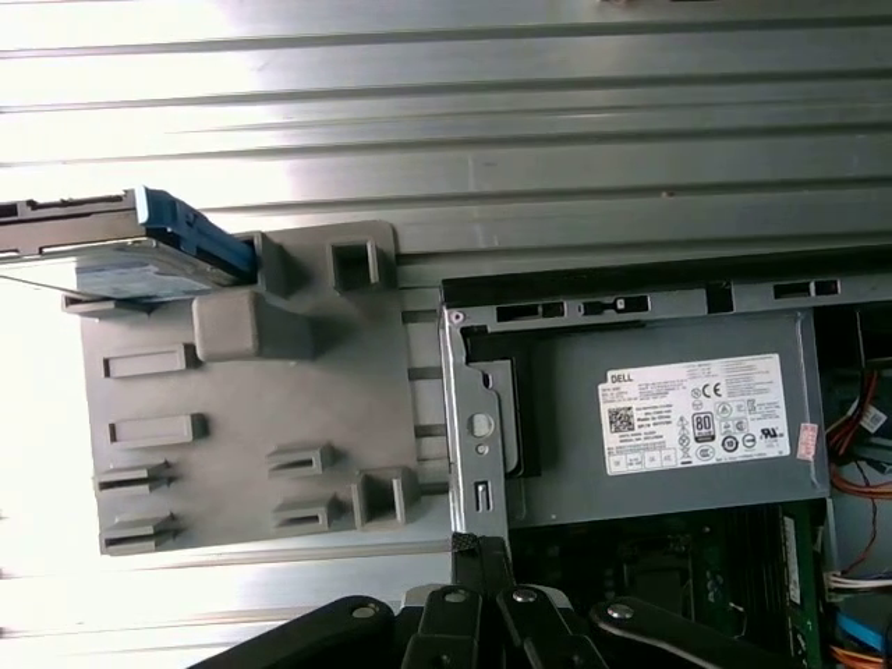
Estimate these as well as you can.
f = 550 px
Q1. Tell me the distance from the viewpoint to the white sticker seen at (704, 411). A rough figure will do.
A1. It's roughly 23 centimeters from the lens.

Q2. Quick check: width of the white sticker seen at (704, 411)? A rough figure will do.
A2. 4 centimeters, roughly.

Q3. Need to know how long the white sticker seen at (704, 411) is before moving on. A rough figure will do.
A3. Estimated 8 centimeters.

